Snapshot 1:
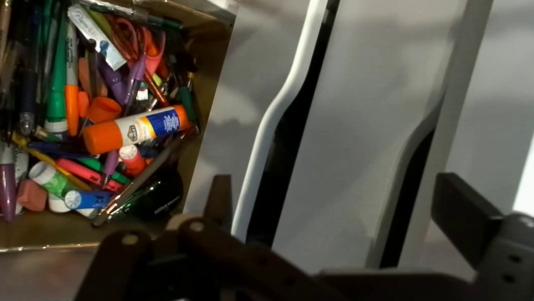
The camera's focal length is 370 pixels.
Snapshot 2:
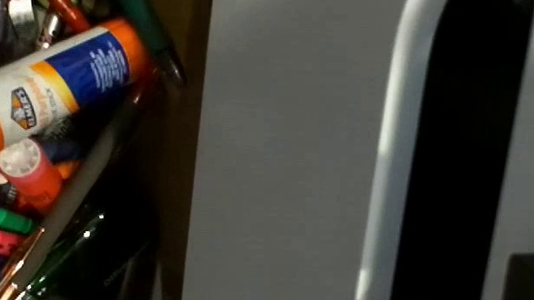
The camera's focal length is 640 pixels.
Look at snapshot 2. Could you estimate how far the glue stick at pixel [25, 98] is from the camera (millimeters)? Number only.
226

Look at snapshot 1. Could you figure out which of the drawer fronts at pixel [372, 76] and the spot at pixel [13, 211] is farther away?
spot at pixel [13, 211]

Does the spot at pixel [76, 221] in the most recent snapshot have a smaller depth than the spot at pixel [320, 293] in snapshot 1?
no

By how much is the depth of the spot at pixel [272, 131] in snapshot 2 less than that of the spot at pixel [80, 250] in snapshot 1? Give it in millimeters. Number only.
200

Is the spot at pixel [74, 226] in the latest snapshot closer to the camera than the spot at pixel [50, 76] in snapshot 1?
yes

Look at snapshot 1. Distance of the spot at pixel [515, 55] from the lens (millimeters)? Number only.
171

